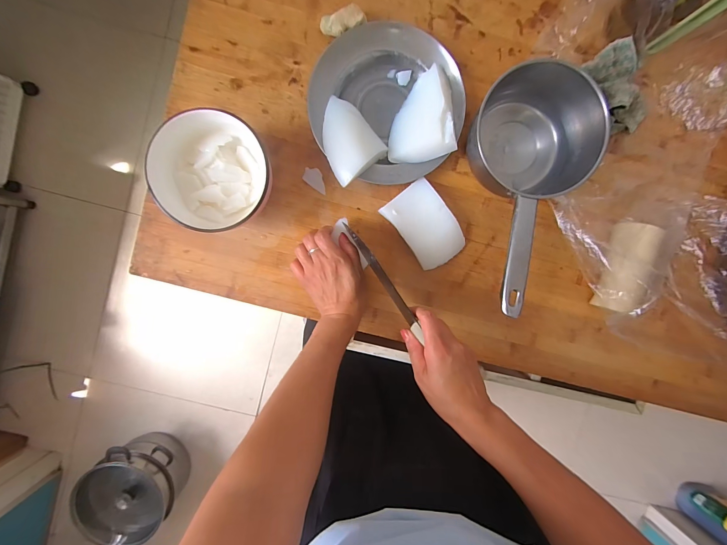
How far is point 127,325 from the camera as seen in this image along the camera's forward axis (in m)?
1.15

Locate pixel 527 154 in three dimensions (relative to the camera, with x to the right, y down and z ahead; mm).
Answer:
(236, -169, 449)

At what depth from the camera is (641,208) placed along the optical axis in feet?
1.42

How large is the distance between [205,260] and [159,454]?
966mm

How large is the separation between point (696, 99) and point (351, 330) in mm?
569

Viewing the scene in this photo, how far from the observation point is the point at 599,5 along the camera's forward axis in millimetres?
415

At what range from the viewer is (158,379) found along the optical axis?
1160mm

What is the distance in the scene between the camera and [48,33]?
1006 millimetres

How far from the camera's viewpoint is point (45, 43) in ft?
3.33

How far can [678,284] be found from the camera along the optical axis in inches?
18.67

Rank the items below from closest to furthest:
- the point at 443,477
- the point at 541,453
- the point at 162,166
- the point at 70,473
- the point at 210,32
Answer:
the point at 541,453
the point at 443,477
the point at 162,166
the point at 210,32
the point at 70,473

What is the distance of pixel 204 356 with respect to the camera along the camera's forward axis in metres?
1.18

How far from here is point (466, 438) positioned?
1.045 feet

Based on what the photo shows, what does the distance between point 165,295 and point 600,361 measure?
1304mm

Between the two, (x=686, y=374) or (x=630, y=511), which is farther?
(x=630, y=511)

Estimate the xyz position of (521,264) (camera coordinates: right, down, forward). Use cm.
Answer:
(19.2, -1.0, 38.3)

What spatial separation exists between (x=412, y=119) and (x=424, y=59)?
0.08m

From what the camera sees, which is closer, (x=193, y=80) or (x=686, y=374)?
(x=193, y=80)

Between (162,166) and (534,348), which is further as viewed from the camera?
(534,348)

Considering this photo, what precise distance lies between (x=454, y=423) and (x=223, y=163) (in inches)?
16.24

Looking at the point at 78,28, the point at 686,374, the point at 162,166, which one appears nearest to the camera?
the point at 162,166

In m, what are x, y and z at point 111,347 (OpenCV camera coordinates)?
(-0.891, 0.264, 1.133)

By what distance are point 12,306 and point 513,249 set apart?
1.50 m
